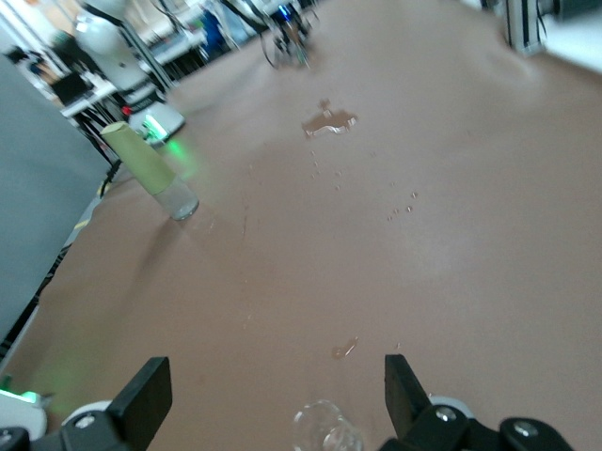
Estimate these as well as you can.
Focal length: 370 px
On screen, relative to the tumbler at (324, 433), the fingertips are higher.
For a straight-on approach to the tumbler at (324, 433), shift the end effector 4 centimetres right and 18 centimetres down.
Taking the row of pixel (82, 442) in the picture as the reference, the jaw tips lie above it.
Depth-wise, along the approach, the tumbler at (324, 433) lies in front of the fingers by 19 centimetres.
